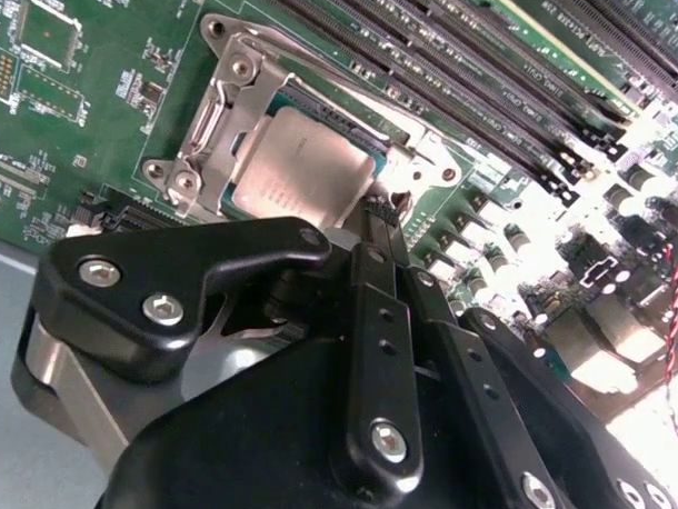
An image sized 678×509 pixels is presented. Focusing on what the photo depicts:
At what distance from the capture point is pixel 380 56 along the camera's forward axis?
0.141 metres

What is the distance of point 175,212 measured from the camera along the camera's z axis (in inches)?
6.82

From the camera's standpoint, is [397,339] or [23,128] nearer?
[397,339]

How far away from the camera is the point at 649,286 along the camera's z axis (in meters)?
0.181

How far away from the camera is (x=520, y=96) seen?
0.484 ft

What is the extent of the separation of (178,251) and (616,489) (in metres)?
0.092

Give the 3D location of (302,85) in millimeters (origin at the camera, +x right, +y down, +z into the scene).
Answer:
(-12, -55, 141)

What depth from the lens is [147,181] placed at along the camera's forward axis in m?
0.167

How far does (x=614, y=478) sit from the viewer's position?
3.15 inches

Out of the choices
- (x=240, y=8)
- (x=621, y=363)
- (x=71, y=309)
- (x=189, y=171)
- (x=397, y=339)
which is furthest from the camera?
(x=621, y=363)

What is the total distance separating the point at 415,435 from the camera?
0.067 m

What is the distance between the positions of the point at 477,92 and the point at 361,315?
99 mm

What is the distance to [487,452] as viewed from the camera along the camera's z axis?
0.070m

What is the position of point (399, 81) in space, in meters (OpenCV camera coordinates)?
(0.020, -0.057, 0.145)

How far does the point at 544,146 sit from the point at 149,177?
0.474 feet

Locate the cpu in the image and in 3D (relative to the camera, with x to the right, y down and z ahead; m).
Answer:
[302,167], at (-0.013, -0.031, 0.155)

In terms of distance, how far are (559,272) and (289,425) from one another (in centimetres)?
16.3

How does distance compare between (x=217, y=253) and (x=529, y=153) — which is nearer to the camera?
(x=217, y=253)
